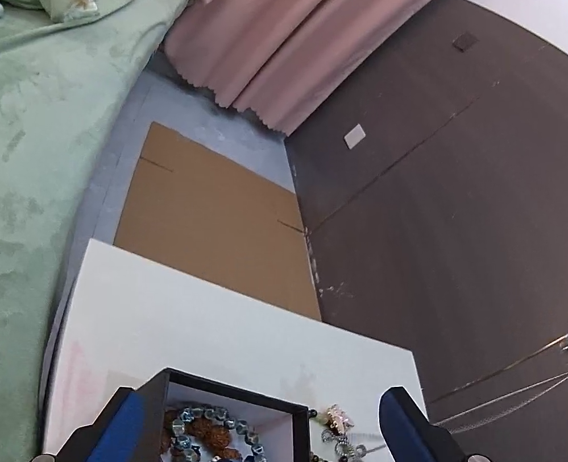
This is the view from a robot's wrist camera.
The range from the camera to the spot at pixel (298,135) is 1.681 meters.
The distance between the lens and the spot at pixel (387,41) is 1.412 meters.
In this photo, of the spot at pixel (423,236) and the spot at pixel (511,448), the one closer to the camera is the spot at pixel (511,448).
Seen from the camera, the spot at pixel (509,206) lies at a depth of 0.743 meters.
The spot at pixel (509,206) and the spot at pixel (409,300) are 0.367 meters apart.
Between the spot at pixel (387,41) and the spot at pixel (438,143), the distance is 0.735 meters.
